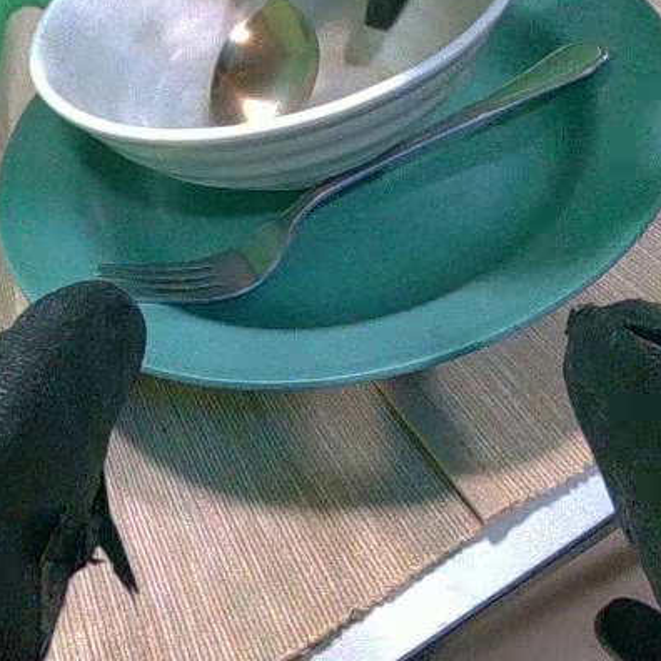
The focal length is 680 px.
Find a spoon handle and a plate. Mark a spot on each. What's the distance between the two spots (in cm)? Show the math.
Spoon handle: pixel (573, 60), depth: about 21.1 cm
Plate: pixel (473, 239), depth: about 19.2 cm
Gap across the image: about 6.8 cm
Depth gap = 21.1 - 19.2 = 1.9 cm
Straight-line distance = sqrt(gap across the image^2 + depth gap^2) = sqrt(6.8^2 + 1.9^2) = 7.1 cm
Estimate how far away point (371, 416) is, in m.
0.171
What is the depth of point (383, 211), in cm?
20.7
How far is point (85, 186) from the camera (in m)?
0.231
